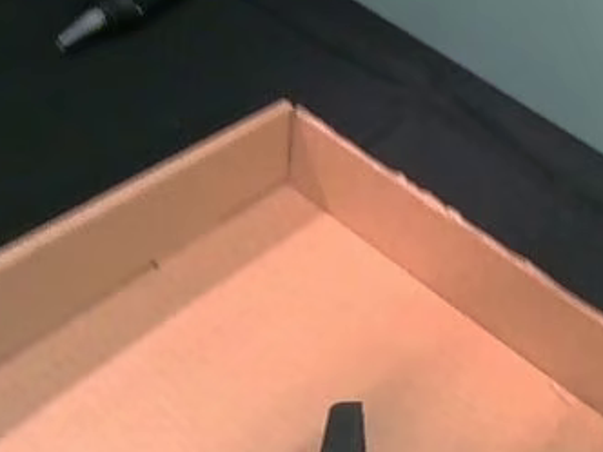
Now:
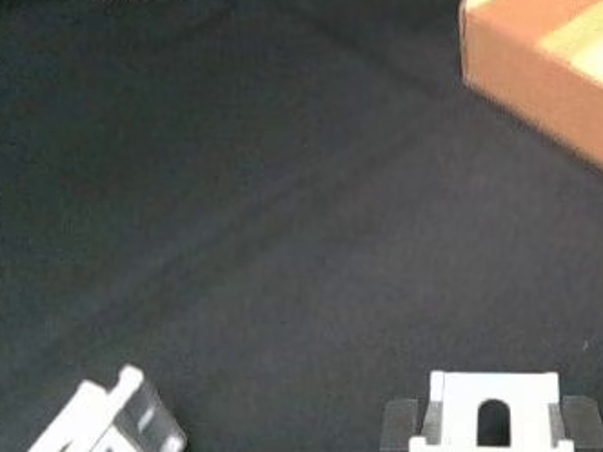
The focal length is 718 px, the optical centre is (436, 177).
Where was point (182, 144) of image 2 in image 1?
out of view
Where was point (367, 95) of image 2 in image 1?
out of view
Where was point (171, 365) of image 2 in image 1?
out of view
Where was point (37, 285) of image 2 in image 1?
out of view
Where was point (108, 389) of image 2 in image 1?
out of view
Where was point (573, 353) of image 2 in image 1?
out of view
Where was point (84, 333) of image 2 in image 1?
out of view
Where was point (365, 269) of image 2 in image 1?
out of view
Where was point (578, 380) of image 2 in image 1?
out of view
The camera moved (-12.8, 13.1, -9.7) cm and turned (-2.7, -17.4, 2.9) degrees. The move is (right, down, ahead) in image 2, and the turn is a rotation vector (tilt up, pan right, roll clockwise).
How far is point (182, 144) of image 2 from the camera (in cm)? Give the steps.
In image 1: out of view, so can't triangulate
Estimated depth ≈ 29.8 cm
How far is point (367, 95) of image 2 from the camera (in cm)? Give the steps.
In image 1: out of view, so can't triangulate
Estimated depth ≈ 31.5 cm
